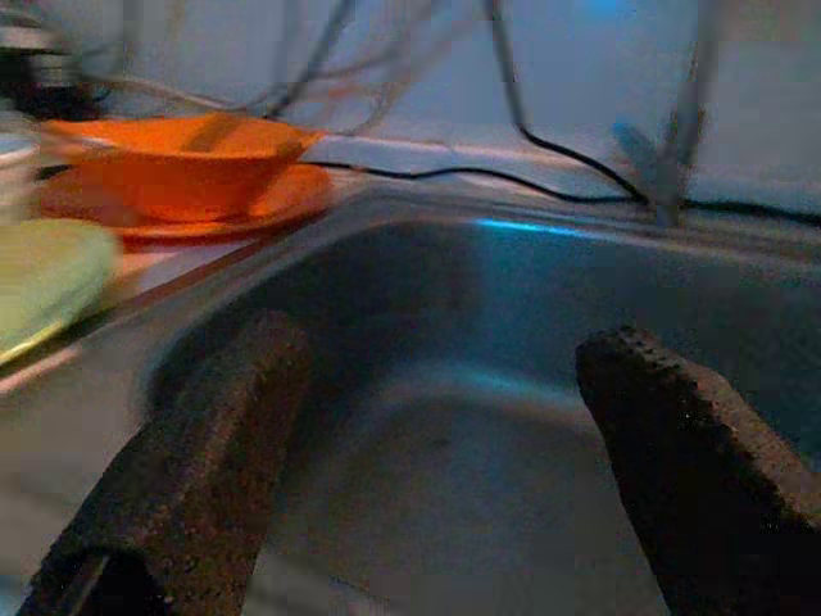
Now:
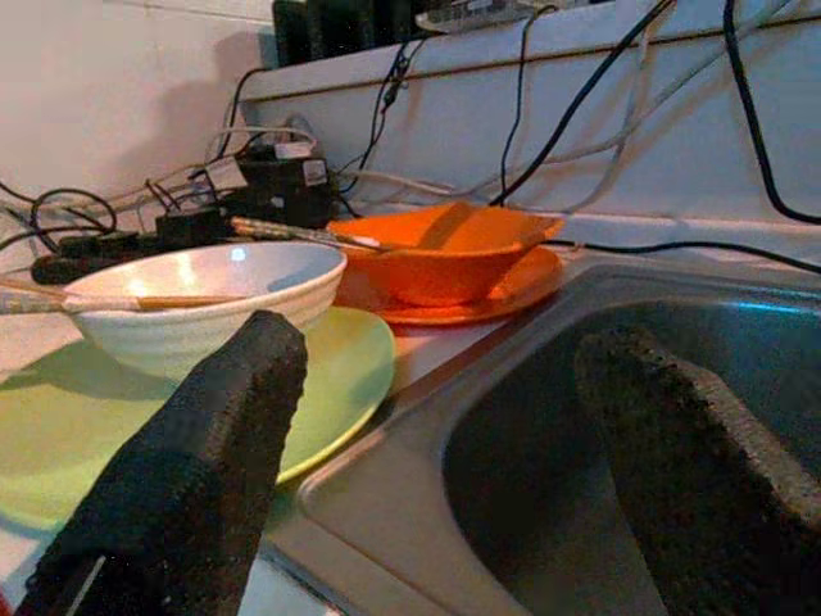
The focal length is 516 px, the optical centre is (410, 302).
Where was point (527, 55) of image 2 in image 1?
out of view
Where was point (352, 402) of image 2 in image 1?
[33, 313]
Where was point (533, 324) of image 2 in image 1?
[292, 240]
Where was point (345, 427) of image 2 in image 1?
[17, 341]
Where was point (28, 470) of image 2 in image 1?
out of view
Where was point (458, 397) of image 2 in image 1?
[187, 310]
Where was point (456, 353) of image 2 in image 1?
[198, 268]
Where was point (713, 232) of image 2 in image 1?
[477, 160]
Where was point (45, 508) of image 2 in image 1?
out of view
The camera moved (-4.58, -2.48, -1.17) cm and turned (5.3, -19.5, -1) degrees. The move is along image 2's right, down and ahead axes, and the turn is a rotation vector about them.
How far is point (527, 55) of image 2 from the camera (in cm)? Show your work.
In image 1: out of view, so can't triangulate
Depth by eye ≈ 49.9 cm
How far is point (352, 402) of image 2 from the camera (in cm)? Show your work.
In image 1: (33, 313)
Lens distortion: small
With the camera's turn undone = (33, 313) rotated by (-5.3, 19.5, 1) degrees = (254, 352)
Parallax in x = 254 - 352 = -98 px
Pixels from centre = 254 - 410 = -156 px
Depth = (focal length × move right - pixels from centre × move ahead) / parallax = (516 × (-4.58) - (-156) × (-1.17)) / (-98) = (-2363.28 - 182.52) / (-98) = -2545.8 / (-98) = 26.0 cm
